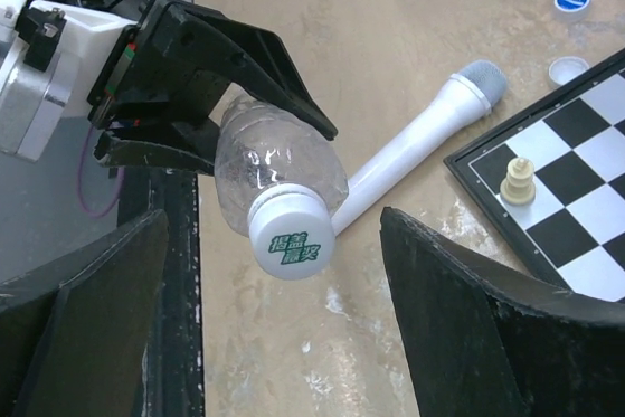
Does the width of the cap near (287, 219) exceed 6cm? True or false? -> false
Seen from the camera, does the cap near (287, 219) appear closer or farther than the chessboard near (566, 236)? -> closer
The white microphone near (472, 91) stays put while the bottle near (281, 178) is moved to it. Is that move closer to the camera or farther from the camera? -> farther
So in this shot, is the white microphone near (472, 91) right or left of the chessboard near (566, 236)? -> left
I need to know whether the bottle near (281, 178) is narrow enough for fingers that open to 9cm. Is it? True or false? -> true
